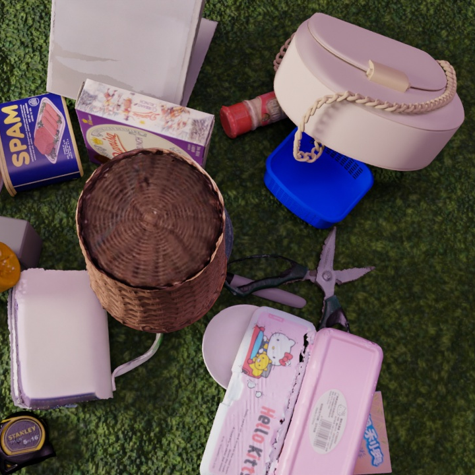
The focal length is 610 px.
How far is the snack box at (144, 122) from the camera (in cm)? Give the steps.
Endpoints: (75, 110), (208, 147)
Actual size ≈ 16.1 cm
Apparent size = √((208 - 75)² + (147 - 110)²) = 138 px
Distance from the camera = focal length × actual size / apparent size = 610 × 16.1 / 138 = 71.2 cm
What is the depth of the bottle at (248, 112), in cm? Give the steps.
Endpoints: (222, 126), (278, 103)
Actual size ≈ 7.8 cm
Apparent size = √((278 - 222)² + (126 - 103)²) = 61 px
Distance from the camera = focal length × actual size / apparent size = 610 × 7.8 / 61 = 78.0 cm
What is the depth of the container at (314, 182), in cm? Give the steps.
Endpoints: (277, 146), (352, 209)
Actual size ≈ 11.9 cm
Apparent size = √((352 - 277)² + (209 - 146)²) = 98 px
Distance from the camera = focal length × actual size / apparent size = 610 × 11.9 / 98 = 74.1 cm
